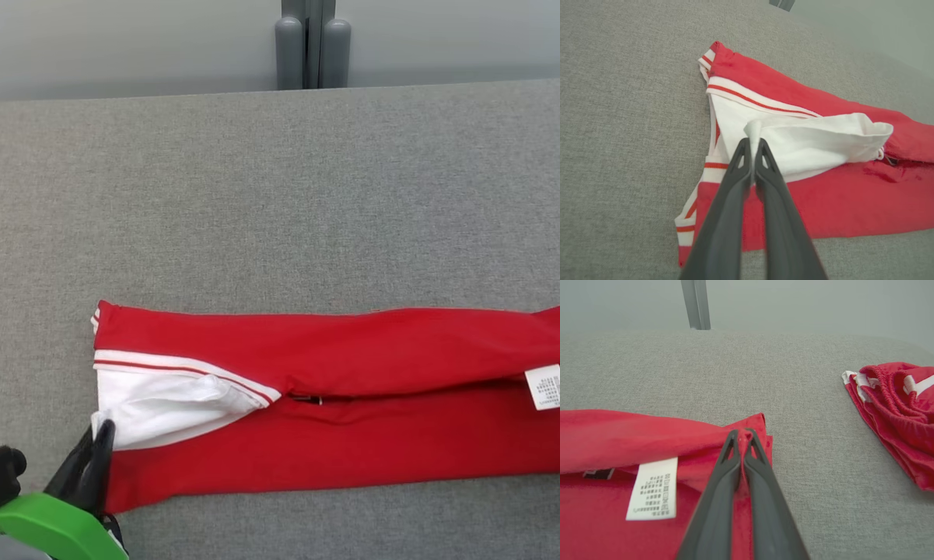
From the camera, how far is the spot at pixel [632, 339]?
Around 333 mm

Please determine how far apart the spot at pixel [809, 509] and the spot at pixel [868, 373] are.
Around 173 mm

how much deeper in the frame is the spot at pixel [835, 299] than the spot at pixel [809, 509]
Around 418 mm

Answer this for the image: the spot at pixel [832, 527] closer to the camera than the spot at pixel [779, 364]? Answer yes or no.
Yes

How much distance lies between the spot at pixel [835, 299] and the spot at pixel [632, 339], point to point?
Around 571 mm

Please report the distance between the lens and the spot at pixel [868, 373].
Around 231 mm

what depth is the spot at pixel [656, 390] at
Around 233 mm

